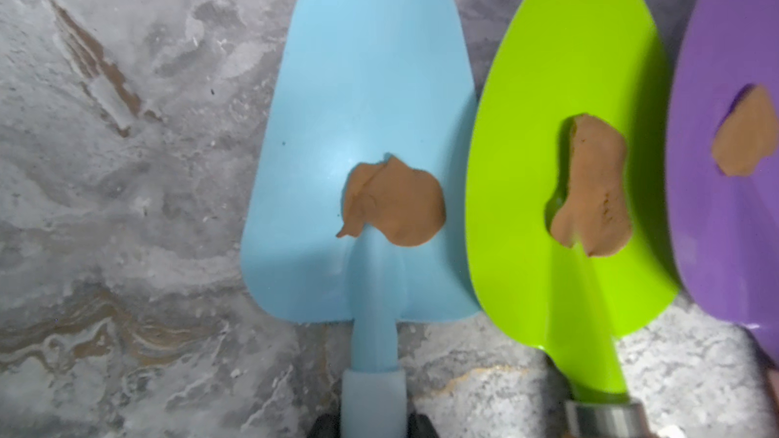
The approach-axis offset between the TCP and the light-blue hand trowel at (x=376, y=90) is 2 inches.
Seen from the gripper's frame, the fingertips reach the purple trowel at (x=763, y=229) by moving 4 inches to the right, 2 inches up and 1 inch forward.
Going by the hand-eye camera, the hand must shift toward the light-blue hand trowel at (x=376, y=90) up.
